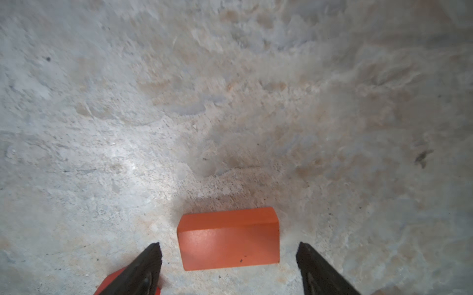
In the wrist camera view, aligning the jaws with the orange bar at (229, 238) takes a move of 0.002 metres right and 0.005 metres up.
